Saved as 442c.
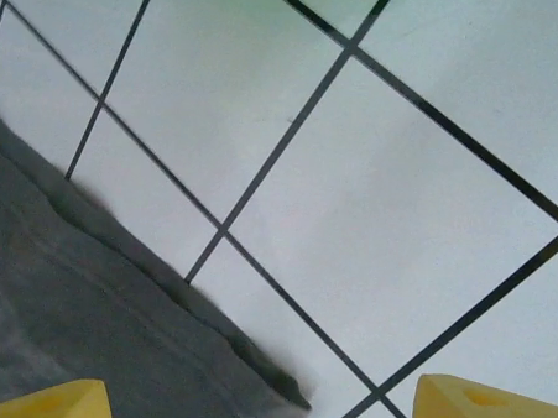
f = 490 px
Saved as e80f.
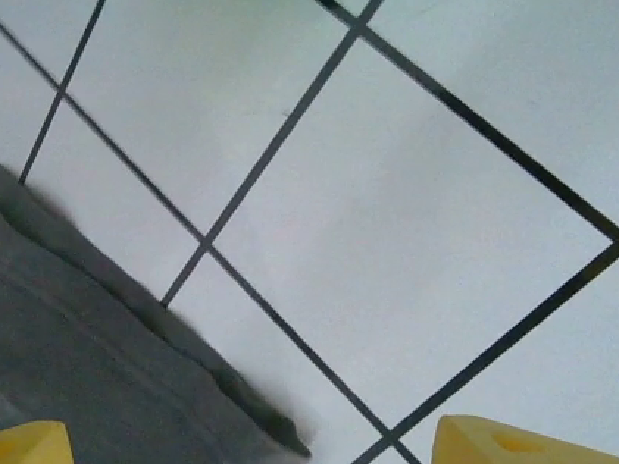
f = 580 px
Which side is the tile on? Right
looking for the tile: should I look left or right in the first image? Right
